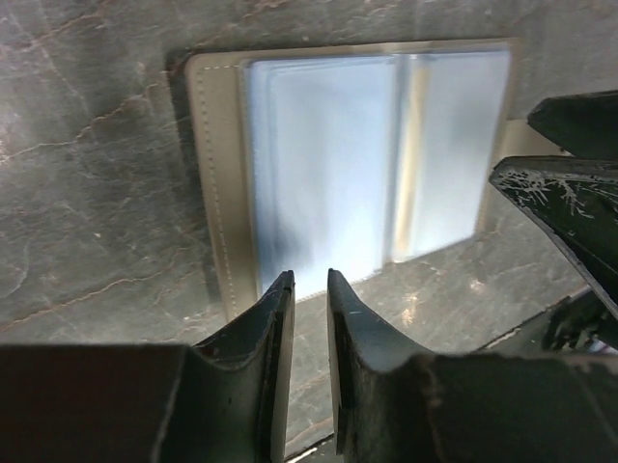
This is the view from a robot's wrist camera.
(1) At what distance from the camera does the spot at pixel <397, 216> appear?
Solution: 18.6 centimetres.
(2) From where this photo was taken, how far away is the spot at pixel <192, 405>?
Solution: 3.5 centimetres.
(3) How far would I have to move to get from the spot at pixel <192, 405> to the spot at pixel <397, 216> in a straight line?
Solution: 16.1 centimetres.
